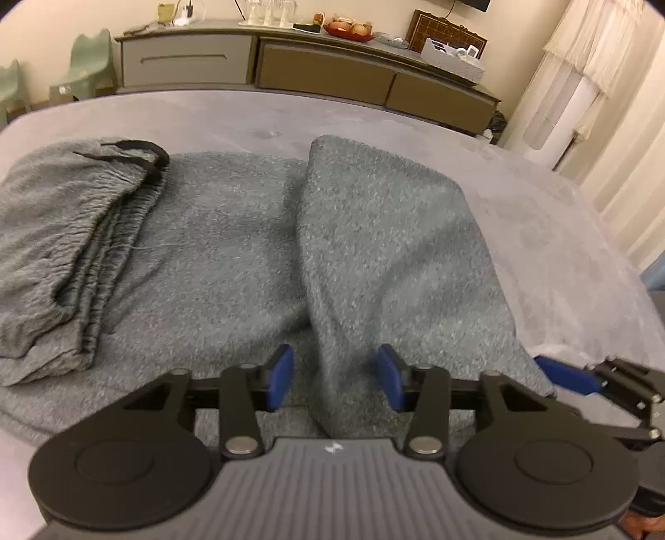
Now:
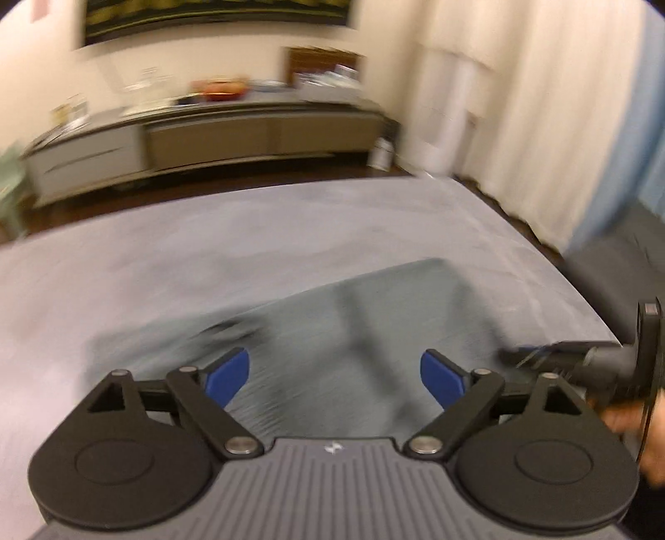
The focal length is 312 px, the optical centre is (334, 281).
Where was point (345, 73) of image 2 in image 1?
[469, 51]
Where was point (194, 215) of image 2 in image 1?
[338, 116]
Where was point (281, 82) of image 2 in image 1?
[405, 41]
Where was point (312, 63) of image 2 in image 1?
[439, 34]
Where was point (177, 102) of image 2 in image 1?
[297, 27]
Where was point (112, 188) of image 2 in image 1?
hidden
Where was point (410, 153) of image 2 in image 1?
[511, 149]
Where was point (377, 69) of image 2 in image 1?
[497, 59]
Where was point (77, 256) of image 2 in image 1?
[187, 116]
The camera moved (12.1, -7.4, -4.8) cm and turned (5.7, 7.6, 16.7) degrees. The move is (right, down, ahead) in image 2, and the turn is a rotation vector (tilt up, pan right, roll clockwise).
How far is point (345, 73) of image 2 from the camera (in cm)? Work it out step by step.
Match in image 1: (469, 51)
Lens distortion: too large to triangulate
Estimated depth ~ 129.2 cm
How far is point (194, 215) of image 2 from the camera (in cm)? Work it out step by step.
Match in image 1: (338, 116)
Lens distortion: too large to triangulate
Estimated depth ~ 47.1 cm
